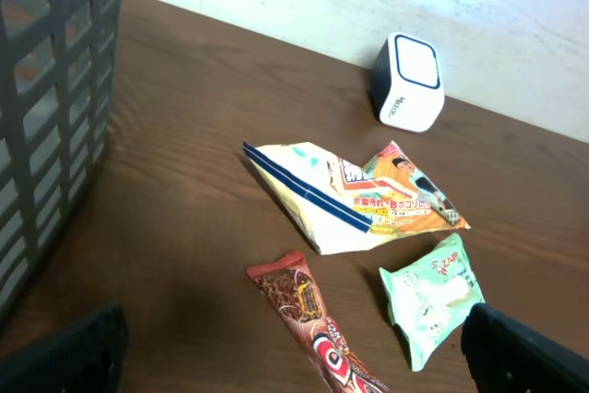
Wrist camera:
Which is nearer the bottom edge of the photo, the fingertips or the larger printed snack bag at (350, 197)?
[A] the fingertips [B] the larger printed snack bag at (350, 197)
[A]
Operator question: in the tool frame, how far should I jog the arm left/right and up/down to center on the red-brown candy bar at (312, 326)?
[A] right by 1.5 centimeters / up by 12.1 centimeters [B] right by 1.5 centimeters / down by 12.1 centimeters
[B]
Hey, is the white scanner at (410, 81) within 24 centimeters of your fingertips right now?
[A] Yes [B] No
[B]
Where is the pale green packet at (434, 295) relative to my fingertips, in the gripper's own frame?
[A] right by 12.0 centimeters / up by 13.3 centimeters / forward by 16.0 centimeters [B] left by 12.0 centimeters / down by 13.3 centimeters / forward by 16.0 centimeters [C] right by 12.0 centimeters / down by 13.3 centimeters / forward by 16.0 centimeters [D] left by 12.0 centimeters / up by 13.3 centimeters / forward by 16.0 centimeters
[C]
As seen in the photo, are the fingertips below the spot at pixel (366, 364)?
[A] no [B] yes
[A]
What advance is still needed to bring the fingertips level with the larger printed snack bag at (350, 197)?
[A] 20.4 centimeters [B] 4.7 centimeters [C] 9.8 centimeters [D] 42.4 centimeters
[A]
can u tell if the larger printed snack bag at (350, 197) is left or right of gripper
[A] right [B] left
[A]
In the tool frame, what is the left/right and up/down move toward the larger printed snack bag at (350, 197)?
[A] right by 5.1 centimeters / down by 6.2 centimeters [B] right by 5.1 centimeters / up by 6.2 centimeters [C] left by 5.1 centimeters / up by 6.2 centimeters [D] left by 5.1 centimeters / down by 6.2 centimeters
[A]
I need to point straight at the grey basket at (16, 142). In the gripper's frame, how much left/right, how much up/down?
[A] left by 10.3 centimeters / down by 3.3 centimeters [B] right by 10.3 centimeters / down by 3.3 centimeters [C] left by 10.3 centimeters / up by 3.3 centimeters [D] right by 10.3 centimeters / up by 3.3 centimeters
[C]
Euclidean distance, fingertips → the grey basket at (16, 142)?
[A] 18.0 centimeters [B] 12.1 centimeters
[B]
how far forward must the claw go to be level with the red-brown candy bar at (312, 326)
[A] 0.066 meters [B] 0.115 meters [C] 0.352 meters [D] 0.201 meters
[B]
